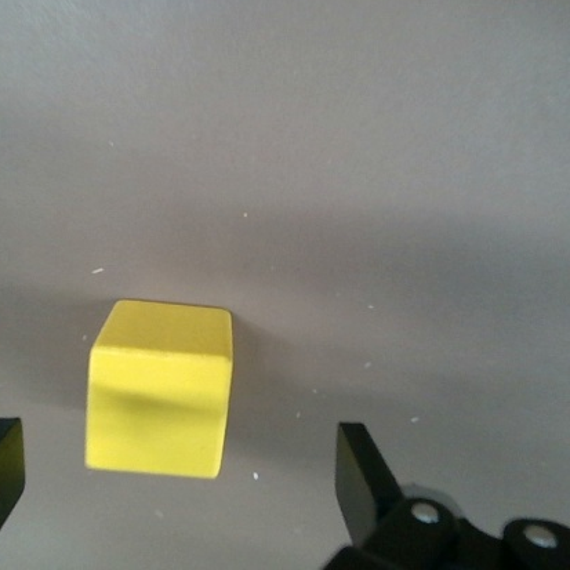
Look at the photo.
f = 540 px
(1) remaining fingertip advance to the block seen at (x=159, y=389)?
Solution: Estimated 24 mm.
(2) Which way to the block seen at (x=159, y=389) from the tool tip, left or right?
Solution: Left, as far as I can tell.
